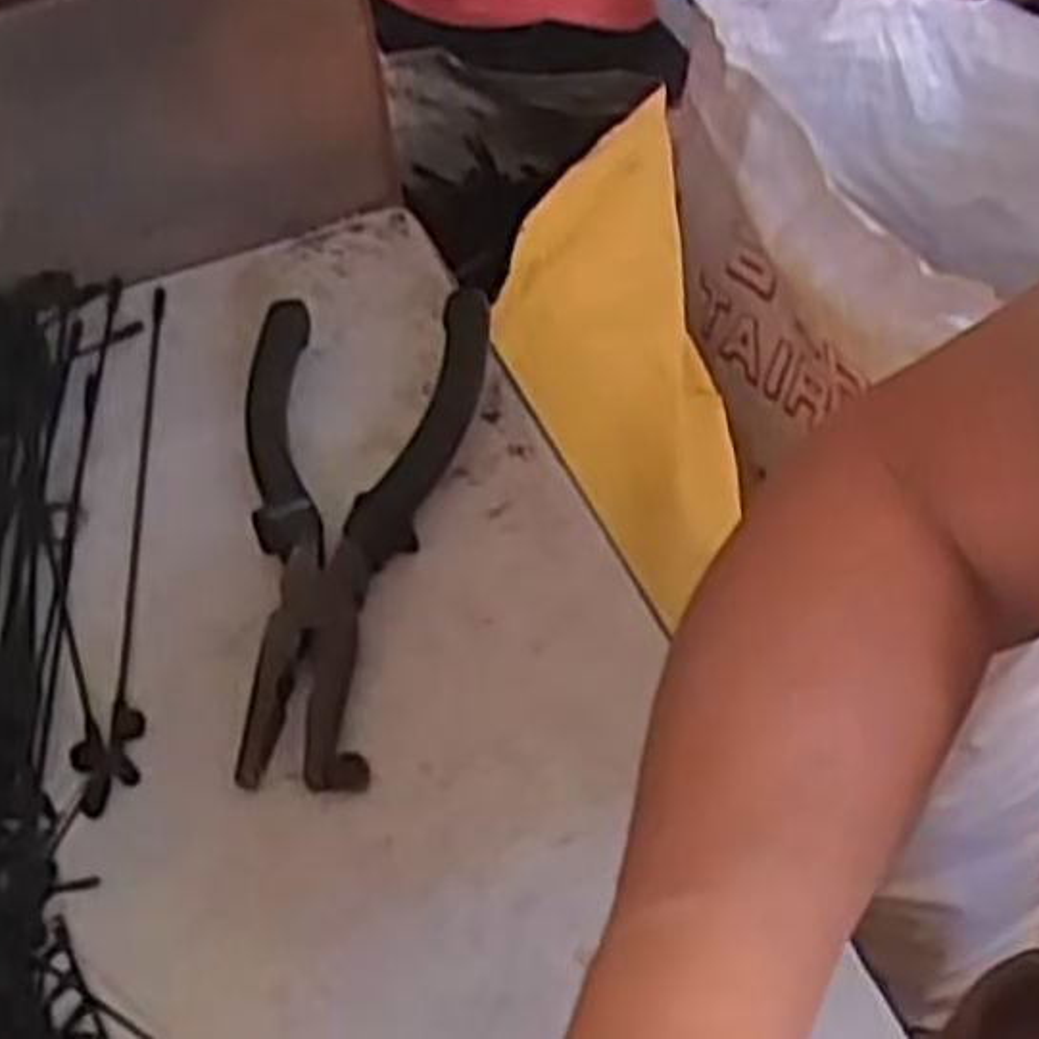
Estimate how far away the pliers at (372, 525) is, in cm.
44.6
